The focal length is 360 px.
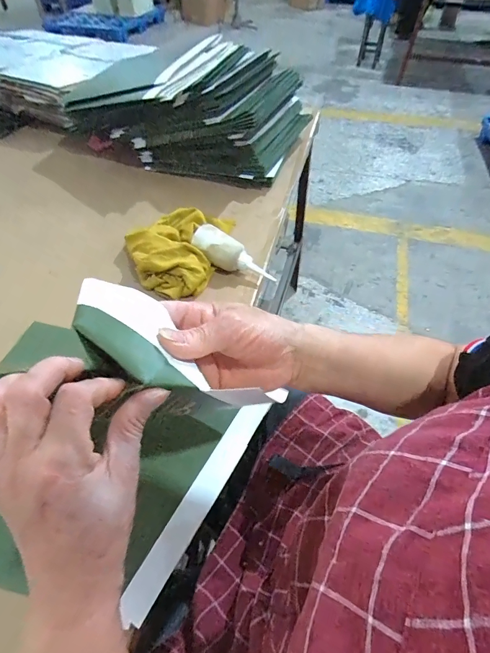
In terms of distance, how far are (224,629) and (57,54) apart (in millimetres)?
1531

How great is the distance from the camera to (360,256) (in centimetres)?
186.0

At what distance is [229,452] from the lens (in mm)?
462

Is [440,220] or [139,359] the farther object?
[440,220]

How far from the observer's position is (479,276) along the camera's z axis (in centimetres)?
181.4

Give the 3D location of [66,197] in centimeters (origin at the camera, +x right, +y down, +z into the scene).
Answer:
(-41.0, -29.8, 83.6)

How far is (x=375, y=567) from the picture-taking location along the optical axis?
0.151 m

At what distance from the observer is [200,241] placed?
2.168ft

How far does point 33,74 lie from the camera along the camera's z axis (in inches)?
43.50

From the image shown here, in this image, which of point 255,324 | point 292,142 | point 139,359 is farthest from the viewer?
point 292,142

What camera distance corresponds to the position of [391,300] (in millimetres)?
1684

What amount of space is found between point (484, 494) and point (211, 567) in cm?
45.3

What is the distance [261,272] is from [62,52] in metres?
1.116

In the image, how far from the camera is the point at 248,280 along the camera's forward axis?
2.206 feet

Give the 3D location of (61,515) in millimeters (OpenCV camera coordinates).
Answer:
(-86, 88, 170)

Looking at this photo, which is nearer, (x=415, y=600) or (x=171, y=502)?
(x=415, y=600)

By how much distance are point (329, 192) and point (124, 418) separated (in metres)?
2.368

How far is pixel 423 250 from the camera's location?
1921mm

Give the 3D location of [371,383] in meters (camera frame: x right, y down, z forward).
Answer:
(0.111, 0.050, 0.318)

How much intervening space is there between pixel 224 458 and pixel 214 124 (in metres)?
0.687

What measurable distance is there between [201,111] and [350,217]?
1.555 m

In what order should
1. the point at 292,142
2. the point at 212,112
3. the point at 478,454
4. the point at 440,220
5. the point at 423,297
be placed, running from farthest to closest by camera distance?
the point at 440,220
the point at 423,297
the point at 292,142
the point at 212,112
the point at 478,454

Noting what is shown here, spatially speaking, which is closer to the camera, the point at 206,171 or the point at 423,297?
the point at 206,171
